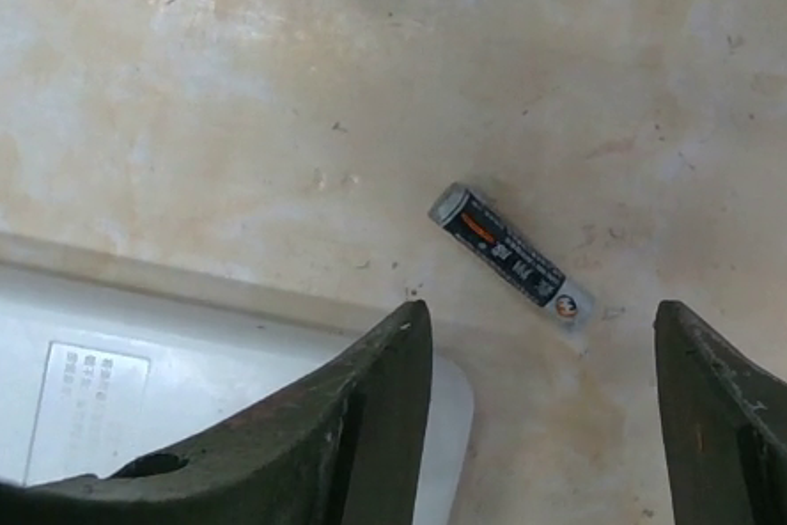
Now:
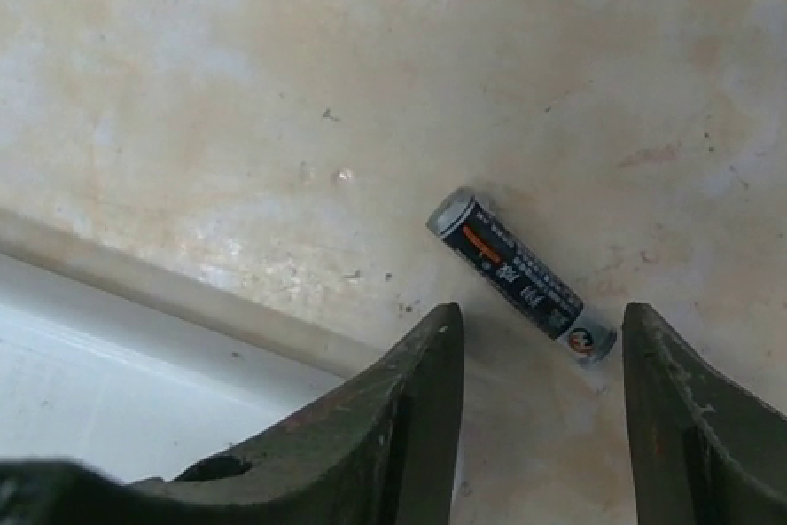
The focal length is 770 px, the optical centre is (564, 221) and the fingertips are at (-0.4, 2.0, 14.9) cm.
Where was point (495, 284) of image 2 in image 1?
[490, 262]
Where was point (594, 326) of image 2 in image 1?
[577, 293]
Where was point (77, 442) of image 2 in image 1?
[129, 427]
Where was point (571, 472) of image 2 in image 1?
[562, 430]
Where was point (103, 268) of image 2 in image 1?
[140, 275]
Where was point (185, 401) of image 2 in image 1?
[228, 378]
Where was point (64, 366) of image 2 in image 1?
[113, 358]
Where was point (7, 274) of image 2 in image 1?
[53, 287]
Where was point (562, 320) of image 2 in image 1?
[549, 289]
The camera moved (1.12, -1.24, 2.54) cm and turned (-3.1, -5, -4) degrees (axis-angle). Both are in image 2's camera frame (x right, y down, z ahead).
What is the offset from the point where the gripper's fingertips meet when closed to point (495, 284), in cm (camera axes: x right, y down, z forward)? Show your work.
In image 1: (490, 262)
Lens distortion: small
Without the rotation = (490, 262) rotated by (3.1, 5, 4) degrees = (556, 217)
Disparity in y = 217 − 284 = -67 px
Pixels from centre = 217 − 221 = -4 px
Depth = (focal length × move down − pixels from centre × move ahead) / disparity = (770 × (-1.24) − (-4) × 2.54) / (-67) = (-954.8 − (-10.16)) / (-67) = -944.64 / (-67) = 14.1 cm
Right of the camera = (x − centre x) × depth / focal length = (495 − 564) × 14.1 / 770 = -1.3 cm
Down from the camera = (y − centre y) × depth / focal length = (284 − 221) × 14.1 / 770 = 1.2 cm
Offset = (right, down, depth) − fingertips = (-1.3, 1.2, 14.1) − (-0.4, 2.0, 14.9) = (-0.9, -0.8, -0.8) cm
Would the fingertips close on that exact spot? maybe
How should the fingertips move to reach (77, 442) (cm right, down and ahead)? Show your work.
In image 1: (129, 427)
Lens distortion: small
Without the rotation = (129, 427) rotated by (3.1, 5, 4) degrees = (207, 348)
Disparity in x = 207 − 77 = 130 px
Pixels from centre = 207 − 564 = -357 px
Depth = (focal length × move right − pixels from centre × move ahead) / disparity = (770 × 1.12 − (-357) × 2.54) / 130 = (862.4 − (-906.78)) / 130 = 1769.18 / 130 = 13.6 cm
Right of the camera = (x − centre x) × depth / focal length = (77 − 564) × 13.6 / 770 = -8.6 cm
Down from the camera = (y − centre y) × depth / focal length = (442 − 221) × 13.6 / 770 = 3.9 cm
Offset = (right, down, depth) − fingertips = (-8.6, 3.9, 13.6) − (-0.4, 2.0, 14.9) = (-8.2, 1.9, -1.3) cm
Would the fingertips close on that exact spot? no
